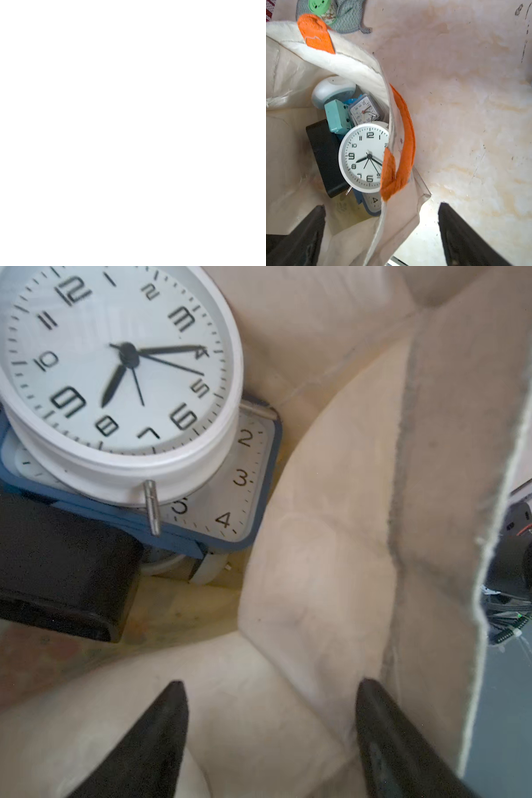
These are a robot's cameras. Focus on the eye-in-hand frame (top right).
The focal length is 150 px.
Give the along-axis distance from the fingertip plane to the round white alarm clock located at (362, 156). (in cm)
13.9 centimetres.
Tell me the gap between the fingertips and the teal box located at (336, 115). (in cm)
24.6 centimetres.
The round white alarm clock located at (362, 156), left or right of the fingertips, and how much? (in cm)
Left: 2.7 centimetres.
